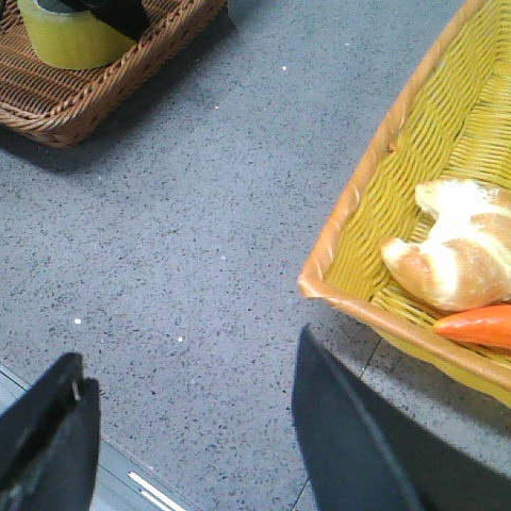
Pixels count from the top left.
### side-to-side offset of the carrot from fingertips
Give it in cm. Number only. Use signs: + is left.
-17.3

### My fingers vs the tape: how far apart, left to right, in cm? Number only. Positive means left.
10.8

### Guess how far the tape is from the lens. Give it in cm. Number only.
48.4

